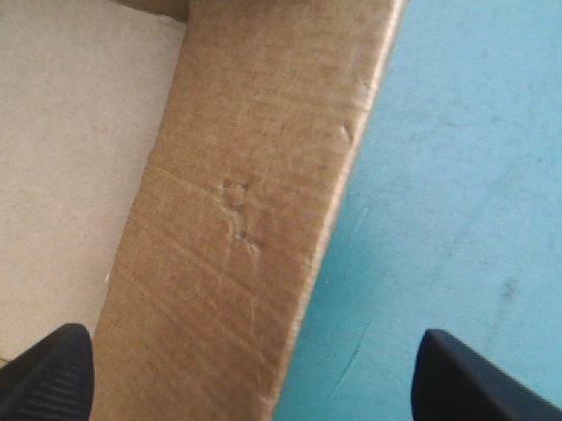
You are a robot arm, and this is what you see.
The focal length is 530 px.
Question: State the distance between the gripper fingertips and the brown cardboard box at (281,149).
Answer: about 2.3 inches

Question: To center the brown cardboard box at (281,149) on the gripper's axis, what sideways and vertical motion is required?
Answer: 0.3 inches right, 1.6 inches up

